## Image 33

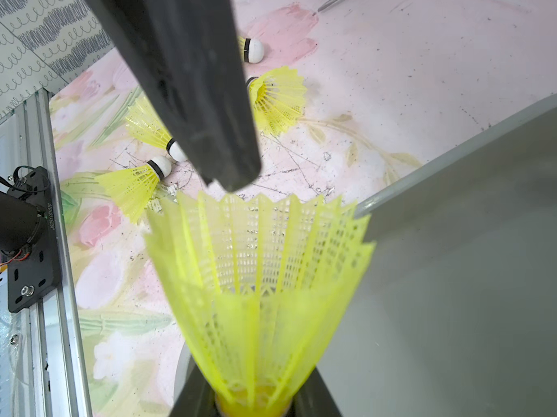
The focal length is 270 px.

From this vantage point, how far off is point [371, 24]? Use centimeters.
34 centimeters
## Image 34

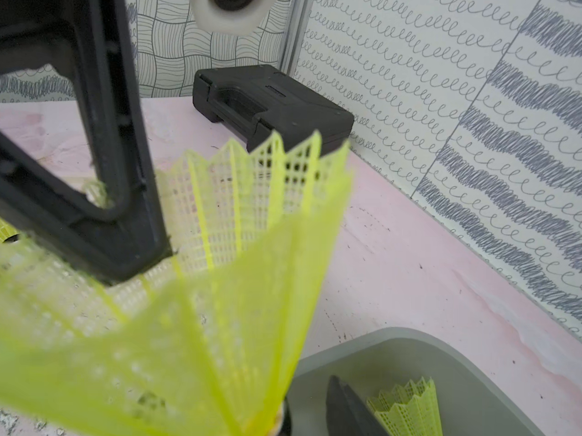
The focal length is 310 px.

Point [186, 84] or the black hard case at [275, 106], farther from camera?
Point [186, 84]
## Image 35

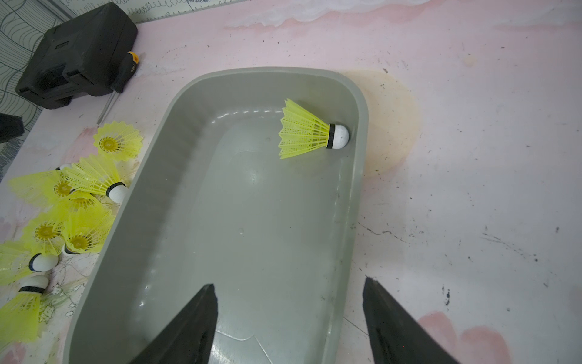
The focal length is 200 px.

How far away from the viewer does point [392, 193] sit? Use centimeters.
22 centimeters
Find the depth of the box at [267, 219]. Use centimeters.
24 centimeters
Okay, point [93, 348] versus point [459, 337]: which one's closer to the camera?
Point [459, 337]
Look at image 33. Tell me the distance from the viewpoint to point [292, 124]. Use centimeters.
31 centimeters
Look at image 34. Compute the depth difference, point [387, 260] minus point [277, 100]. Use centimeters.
-10 centimeters
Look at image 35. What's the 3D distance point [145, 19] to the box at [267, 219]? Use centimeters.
63 centimeters
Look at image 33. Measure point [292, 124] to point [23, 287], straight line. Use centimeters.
37 centimeters
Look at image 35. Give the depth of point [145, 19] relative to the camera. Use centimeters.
53 centimeters
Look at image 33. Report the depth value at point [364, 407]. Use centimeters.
20 centimeters
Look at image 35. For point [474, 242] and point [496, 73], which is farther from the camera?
Point [496, 73]
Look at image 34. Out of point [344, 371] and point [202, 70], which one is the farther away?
Point [202, 70]
